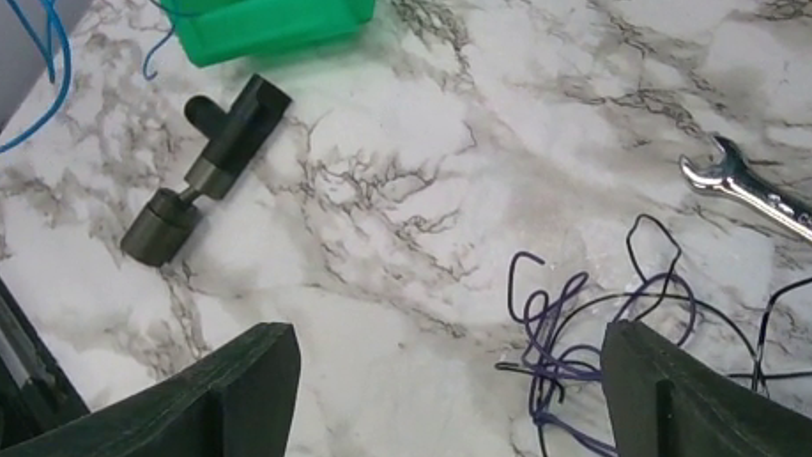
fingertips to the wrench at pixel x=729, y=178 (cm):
18
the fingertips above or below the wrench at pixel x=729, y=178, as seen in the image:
below
